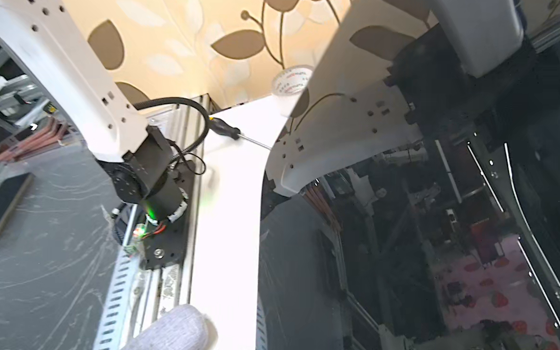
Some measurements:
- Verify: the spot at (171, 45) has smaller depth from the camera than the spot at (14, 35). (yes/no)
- no
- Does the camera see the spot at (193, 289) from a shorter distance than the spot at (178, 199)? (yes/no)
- yes
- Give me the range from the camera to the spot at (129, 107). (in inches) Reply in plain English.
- About 15.6 inches.
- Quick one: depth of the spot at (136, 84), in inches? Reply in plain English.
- Roughly 28.4 inches from the viewpoint.
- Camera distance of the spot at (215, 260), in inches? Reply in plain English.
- Maybe 17.7 inches.
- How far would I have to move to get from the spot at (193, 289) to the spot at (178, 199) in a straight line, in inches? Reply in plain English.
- Estimated: 5.5 inches.
